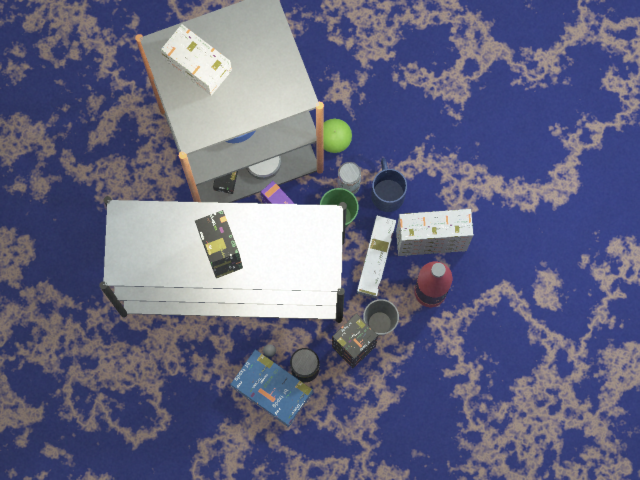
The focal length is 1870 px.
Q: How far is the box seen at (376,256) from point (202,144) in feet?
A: 2.3
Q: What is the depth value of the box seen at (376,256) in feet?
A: 14.3
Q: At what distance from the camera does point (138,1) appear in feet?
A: 14.8
